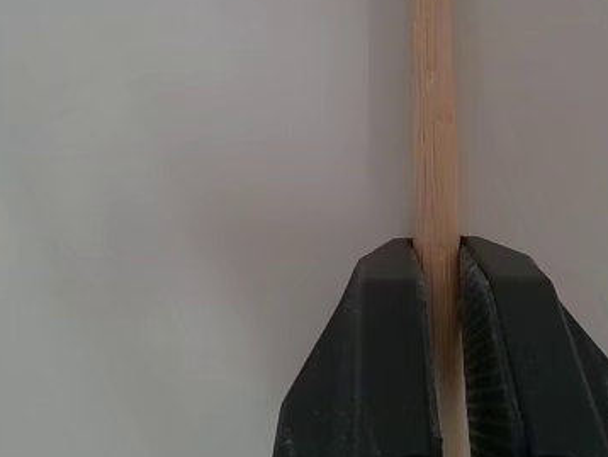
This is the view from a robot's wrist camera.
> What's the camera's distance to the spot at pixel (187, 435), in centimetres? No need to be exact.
Around 11 centimetres
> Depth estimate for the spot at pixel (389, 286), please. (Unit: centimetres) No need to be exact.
Around 8 centimetres
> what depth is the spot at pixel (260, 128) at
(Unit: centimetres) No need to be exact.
Around 11 centimetres
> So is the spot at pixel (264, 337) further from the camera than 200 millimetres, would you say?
No
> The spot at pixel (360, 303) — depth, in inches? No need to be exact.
Around 3 inches
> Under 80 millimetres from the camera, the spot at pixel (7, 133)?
No
